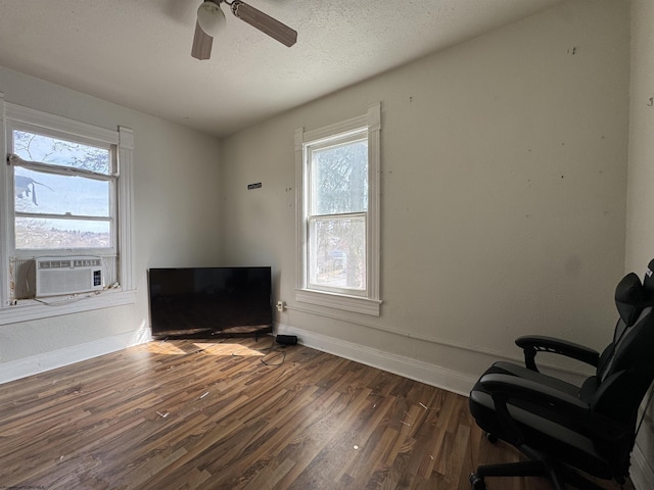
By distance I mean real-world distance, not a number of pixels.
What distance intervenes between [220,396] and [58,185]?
2555mm

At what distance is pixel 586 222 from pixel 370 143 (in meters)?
1.66

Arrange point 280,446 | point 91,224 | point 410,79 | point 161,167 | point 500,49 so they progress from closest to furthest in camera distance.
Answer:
point 280,446, point 500,49, point 410,79, point 91,224, point 161,167

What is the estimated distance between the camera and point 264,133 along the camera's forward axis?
335 cm

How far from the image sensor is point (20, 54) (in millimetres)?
2082

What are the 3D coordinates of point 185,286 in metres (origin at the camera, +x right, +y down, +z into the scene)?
(-1.66, 0.49, 3.09)

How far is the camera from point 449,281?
2109mm

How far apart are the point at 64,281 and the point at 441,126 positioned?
3692 mm

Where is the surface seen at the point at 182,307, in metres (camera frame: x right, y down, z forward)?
(-1.69, 0.74, 3.09)

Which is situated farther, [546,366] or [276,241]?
[276,241]

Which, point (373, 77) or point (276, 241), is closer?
point (373, 77)

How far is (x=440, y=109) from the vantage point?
6.94 ft

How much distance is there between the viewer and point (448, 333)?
2119 mm

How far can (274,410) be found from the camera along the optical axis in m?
1.87

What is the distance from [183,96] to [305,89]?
127 centimetres

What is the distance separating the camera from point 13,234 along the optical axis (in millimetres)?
2332

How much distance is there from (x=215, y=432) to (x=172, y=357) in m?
1.38

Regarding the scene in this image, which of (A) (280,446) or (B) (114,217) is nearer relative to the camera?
(A) (280,446)

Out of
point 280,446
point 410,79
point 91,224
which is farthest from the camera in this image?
point 91,224

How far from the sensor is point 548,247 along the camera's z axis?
1735 millimetres

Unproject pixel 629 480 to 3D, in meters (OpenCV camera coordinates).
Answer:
(1.53, 1.19, 1.33)

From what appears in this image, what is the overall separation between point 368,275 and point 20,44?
10.7ft

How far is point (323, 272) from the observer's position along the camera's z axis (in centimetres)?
297
